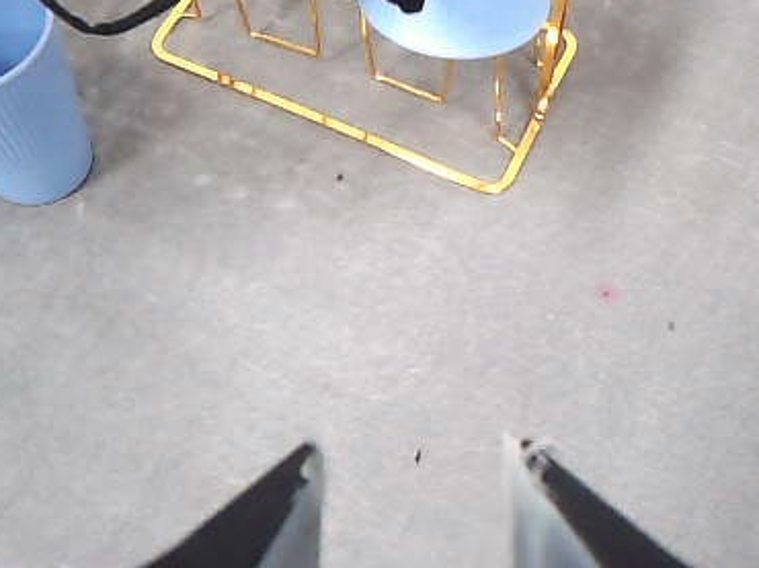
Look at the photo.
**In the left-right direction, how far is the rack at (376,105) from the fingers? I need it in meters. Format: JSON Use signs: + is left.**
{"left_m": 0.030}

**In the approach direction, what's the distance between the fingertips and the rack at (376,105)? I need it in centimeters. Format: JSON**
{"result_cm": 41.9}

